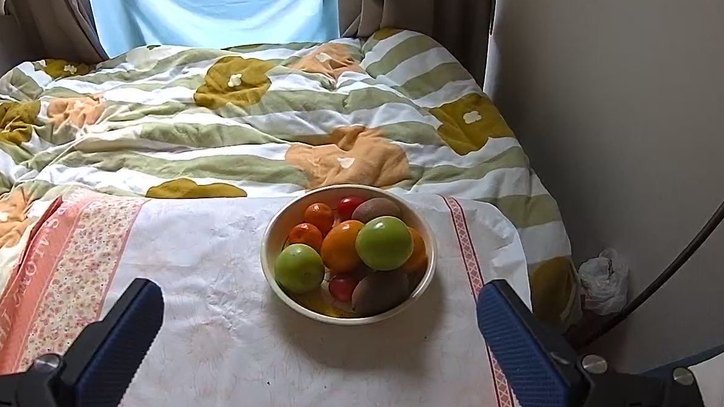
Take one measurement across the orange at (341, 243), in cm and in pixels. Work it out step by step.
True size ≈ 5.4 cm
Opposite edges: (340, 272), (342, 222)
Size in pixels = √((342 − 340)² + (272 − 222)²) = 50 px
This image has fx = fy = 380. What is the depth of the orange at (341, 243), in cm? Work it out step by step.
Depth = focal length × true size ÷ size in pixels = 380 × 5.4 ÷ 50 = 41.0 cm
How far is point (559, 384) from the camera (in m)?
0.062
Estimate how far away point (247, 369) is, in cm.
34.0
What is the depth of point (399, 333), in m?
0.365
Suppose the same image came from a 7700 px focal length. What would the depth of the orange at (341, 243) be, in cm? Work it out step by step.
Depth = focal length × true size ÷ size in pixels = 7700 × 5.4 ÷ 50 = 831.6 cm
